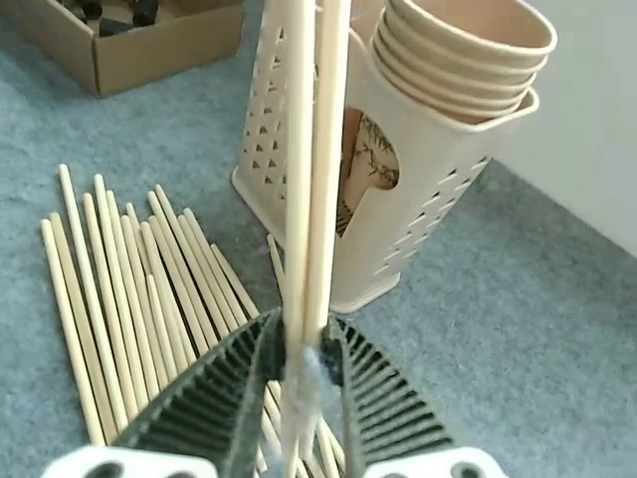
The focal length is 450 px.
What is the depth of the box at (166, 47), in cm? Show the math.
True span ≈ 16.3 cm
Opposite edges: (41, 47), (237, 47)
Span in pixels = 237 - 41 = 196 px
Depth = focal length × true span / span in pixels = 450 × 16.3 / 196 = 37.4 cm
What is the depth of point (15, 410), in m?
0.212
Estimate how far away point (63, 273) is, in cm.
25.7
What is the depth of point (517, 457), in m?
0.274
